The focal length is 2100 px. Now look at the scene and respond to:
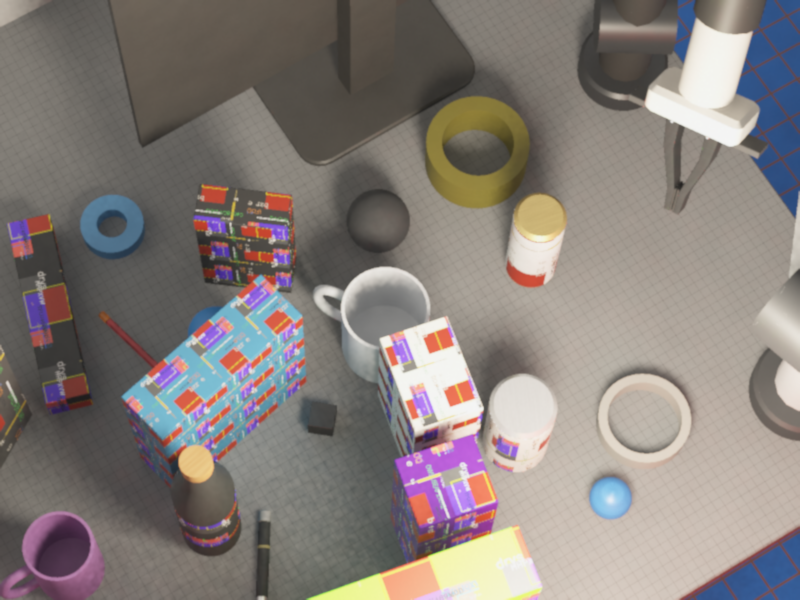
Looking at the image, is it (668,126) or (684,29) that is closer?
(668,126)

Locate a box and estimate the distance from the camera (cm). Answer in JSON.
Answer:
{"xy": [219, 380], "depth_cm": 194.8}

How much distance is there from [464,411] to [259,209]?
0.933 feet

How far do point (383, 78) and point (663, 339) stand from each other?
1.362 feet

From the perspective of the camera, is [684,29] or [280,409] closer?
[280,409]

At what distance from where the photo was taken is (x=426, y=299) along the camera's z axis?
2.08 meters

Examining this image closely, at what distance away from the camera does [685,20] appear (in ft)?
10.80

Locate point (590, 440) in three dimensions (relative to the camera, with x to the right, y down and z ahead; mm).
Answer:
(194, 143, 2141)

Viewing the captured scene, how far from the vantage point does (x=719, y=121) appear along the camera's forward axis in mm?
1753

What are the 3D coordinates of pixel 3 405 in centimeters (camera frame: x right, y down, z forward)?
(-38.4, 10.2, 203.3)

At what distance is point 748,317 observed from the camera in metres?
2.19

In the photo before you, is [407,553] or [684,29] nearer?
[407,553]

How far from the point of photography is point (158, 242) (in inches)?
86.98

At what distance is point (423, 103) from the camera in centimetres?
226.3

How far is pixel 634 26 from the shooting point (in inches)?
84.33

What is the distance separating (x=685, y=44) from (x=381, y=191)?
123.3 centimetres

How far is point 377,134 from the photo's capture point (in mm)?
2250

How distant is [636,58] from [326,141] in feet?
1.12
